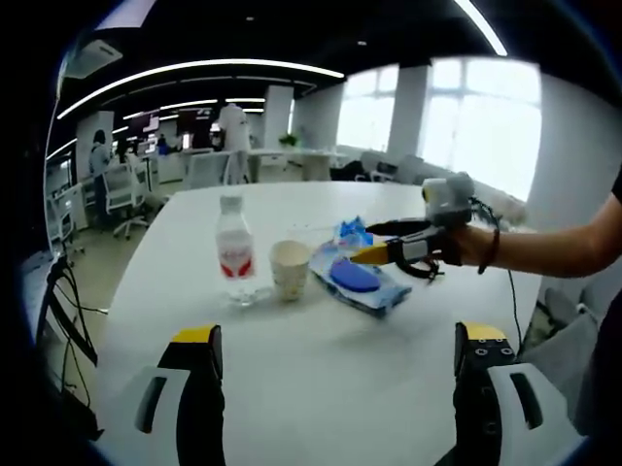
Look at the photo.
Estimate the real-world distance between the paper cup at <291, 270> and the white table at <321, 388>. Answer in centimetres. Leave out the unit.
16.9
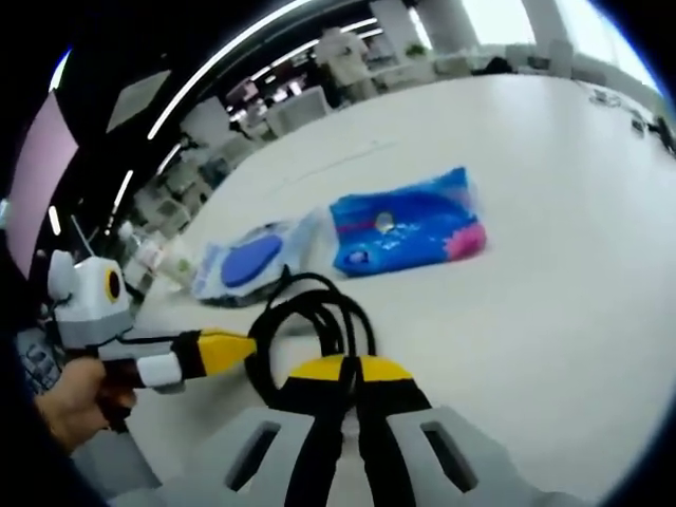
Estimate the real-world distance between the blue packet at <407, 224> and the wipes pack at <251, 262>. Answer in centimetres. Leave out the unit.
18.5
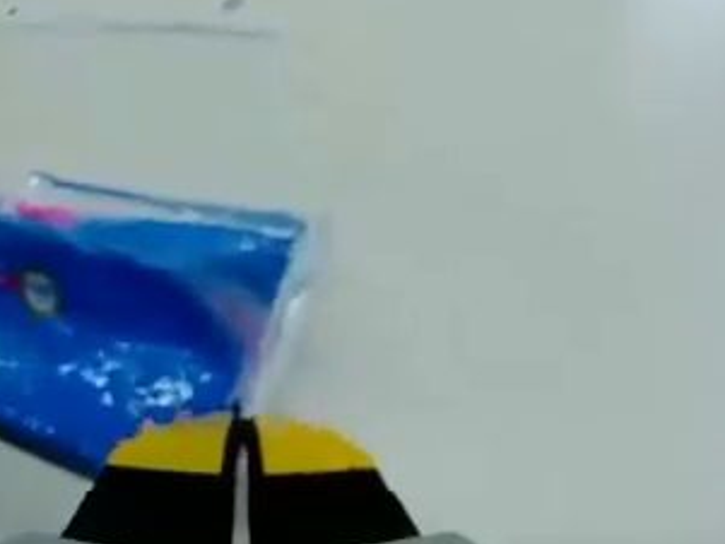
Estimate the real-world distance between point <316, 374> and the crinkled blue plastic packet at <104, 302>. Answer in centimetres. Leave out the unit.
7.3
